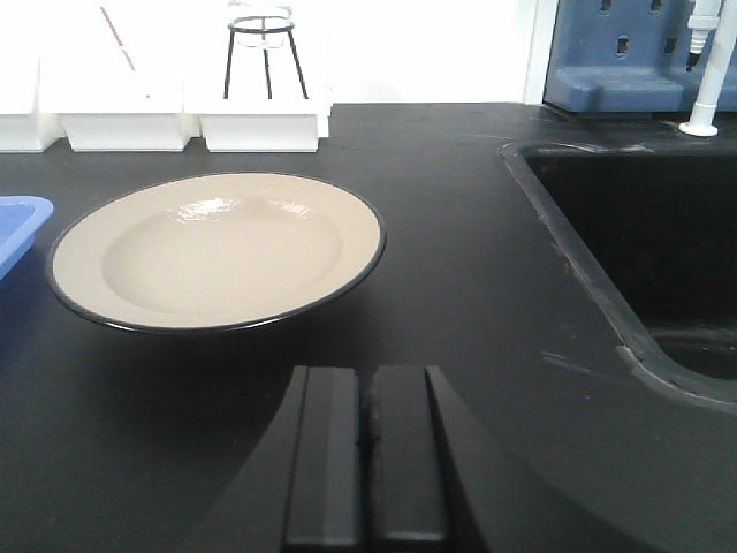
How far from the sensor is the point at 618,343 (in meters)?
0.374

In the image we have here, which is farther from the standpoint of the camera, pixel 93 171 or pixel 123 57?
pixel 123 57

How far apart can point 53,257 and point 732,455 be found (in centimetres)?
41.6

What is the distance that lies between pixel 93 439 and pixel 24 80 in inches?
19.47

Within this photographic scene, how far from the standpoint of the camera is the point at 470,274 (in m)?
0.444

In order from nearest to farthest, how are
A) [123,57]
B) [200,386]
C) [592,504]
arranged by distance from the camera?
[592,504], [200,386], [123,57]

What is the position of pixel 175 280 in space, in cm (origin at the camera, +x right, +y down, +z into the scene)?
(-13.6, 1.6, 40.5)

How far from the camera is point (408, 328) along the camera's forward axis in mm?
389

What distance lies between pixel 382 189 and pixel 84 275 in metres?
0.302

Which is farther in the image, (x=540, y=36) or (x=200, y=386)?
(x=540, y=36)

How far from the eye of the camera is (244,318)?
32.1cm

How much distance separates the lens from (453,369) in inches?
13.94

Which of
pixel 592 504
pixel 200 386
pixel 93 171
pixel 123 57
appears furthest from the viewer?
pixel 123 57

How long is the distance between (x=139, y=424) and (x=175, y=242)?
0.166 meters

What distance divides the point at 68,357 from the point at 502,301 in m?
0.293

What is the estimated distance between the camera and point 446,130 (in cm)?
73.4

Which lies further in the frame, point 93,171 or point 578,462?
point 93,171

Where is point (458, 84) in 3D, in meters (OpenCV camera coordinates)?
(0.131, -0.250, 0.825)

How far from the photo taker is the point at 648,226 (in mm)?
691

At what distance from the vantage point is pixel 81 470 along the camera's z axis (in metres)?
0.291

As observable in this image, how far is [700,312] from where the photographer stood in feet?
2.502

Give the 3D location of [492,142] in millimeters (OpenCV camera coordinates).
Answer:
(152, -141, 696)

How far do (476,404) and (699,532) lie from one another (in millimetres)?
119
